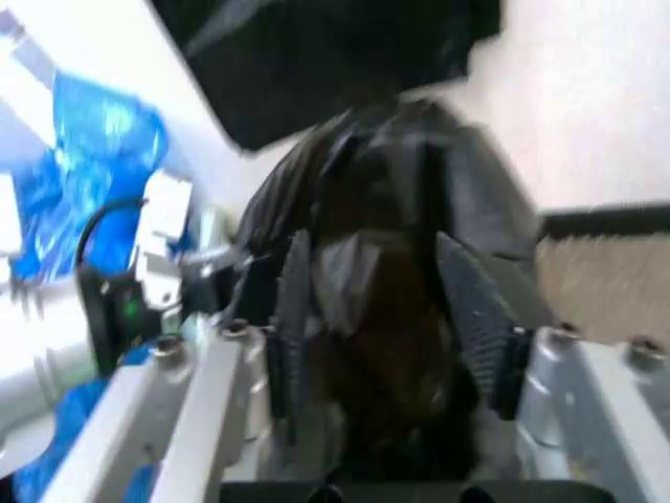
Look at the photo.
Pixel (593,127) has a depth from the camera of 44.0 cm.
In this image, the depth of pixel (644,209) is roughly 49.7 cm.
Given pixel (129,94) and pixel (562,77), the farther one from the lens is pixel (129,94).
Pixel (567,89) appears at a camera distance of 41.8 cm.
From the lens, pixel (654,59) is about 37.0 cm away.
Seen from the camera, pixel (73,154) lies at a depth of 59.9 cm.
